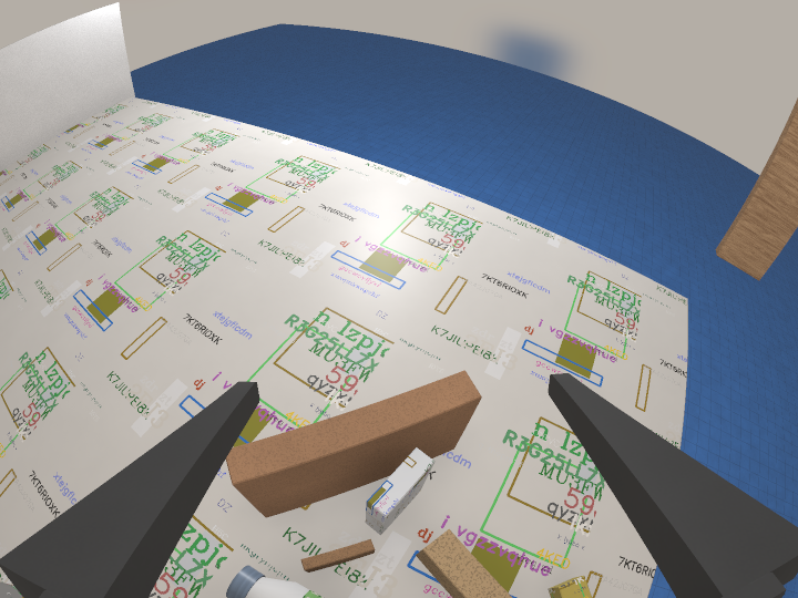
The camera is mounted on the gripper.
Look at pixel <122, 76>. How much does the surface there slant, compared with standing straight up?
Approximately 0 deg
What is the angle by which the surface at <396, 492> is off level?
Approximately 1 deg
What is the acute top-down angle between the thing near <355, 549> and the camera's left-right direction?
Approximately 21 deg
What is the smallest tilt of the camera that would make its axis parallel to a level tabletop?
Approximately 47 deg
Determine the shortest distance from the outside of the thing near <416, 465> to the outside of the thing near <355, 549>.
Approximately 10 mm
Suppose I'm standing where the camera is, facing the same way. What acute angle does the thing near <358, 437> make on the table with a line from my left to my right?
Approximately 24 deg
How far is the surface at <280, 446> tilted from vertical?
Approximately 90 deg
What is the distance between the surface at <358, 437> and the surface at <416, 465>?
Approximately 43 mm
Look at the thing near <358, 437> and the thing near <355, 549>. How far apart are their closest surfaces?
Approximately 43 mm
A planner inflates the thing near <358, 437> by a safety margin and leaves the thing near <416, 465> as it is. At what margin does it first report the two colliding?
Approximately 8 mm
